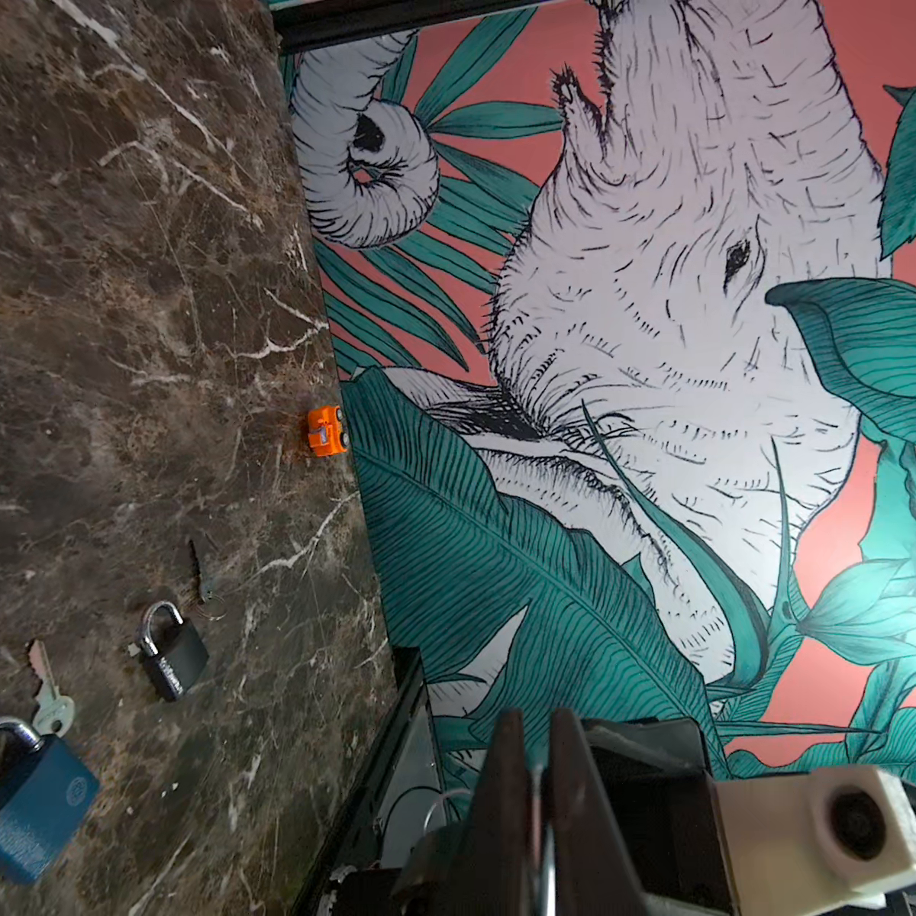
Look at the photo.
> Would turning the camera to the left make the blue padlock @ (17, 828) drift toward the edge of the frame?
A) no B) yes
A) no
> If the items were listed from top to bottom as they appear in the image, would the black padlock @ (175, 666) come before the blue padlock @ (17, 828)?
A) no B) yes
B) yes
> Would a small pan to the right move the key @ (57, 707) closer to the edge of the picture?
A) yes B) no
A) yes
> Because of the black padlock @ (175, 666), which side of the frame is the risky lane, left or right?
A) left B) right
A) left
